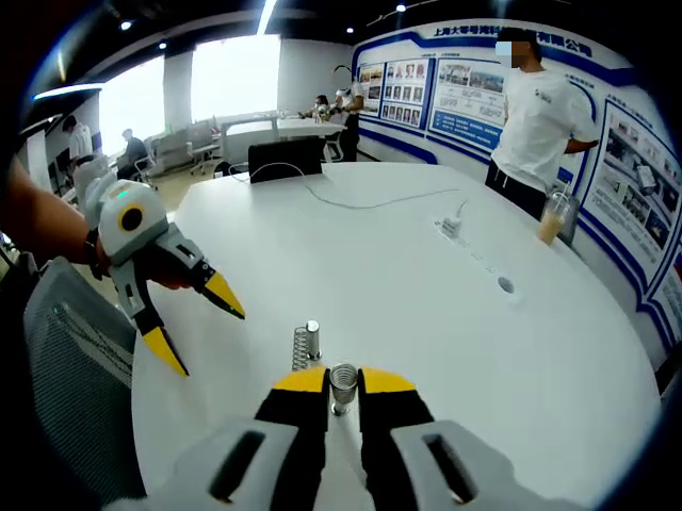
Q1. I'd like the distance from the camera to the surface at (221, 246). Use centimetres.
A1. 36.1 cm

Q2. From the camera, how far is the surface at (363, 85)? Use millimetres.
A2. 3384 mm

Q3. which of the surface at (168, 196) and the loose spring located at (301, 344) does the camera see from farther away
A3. The surface at (168, 196)

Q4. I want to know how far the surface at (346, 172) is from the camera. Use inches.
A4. 27.6 in

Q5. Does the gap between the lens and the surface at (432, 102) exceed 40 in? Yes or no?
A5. Yes

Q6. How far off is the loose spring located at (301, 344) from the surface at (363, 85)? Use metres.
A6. 4.776 m

